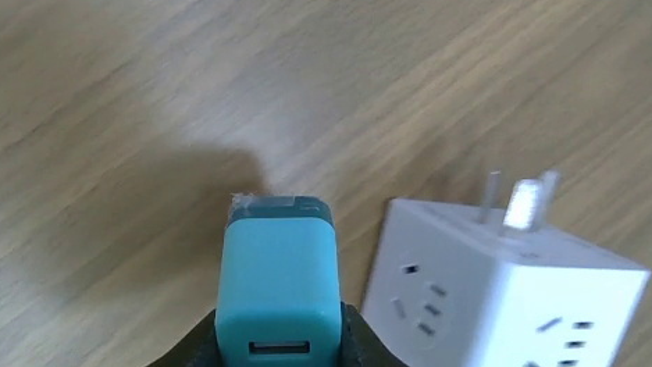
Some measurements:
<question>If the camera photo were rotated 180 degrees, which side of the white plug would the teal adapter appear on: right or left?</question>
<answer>right</answer>
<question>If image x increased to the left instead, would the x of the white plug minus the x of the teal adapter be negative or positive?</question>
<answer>negative</answer>
